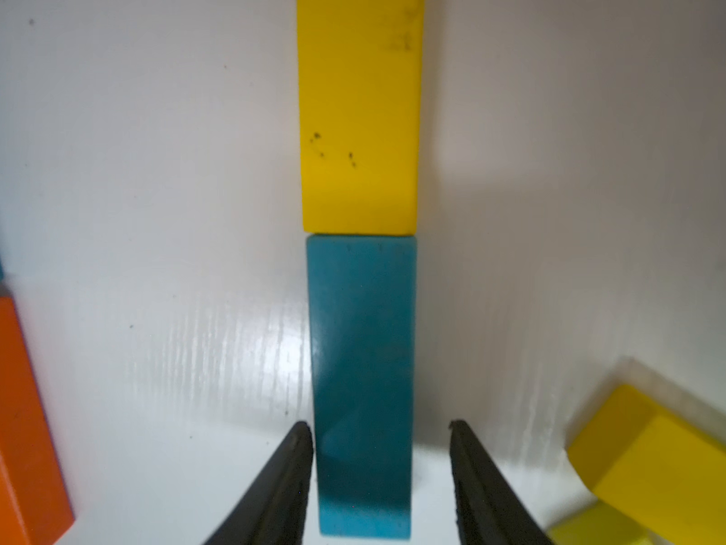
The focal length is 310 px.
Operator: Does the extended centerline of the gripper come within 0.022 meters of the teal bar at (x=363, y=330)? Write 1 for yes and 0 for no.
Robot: 0
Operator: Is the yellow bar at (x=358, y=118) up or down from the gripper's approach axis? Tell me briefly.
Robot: The gripper should go up.
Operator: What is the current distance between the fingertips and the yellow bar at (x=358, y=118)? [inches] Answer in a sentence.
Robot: The yellow bar at (x=358, y=118) sits 3.5 inches from the gripper's fingertips.
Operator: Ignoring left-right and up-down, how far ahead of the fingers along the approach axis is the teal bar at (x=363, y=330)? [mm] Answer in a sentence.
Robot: The remaining forward travel before the fingers are even with the teal bar at (x=363, y=330) is 6 millimeters.
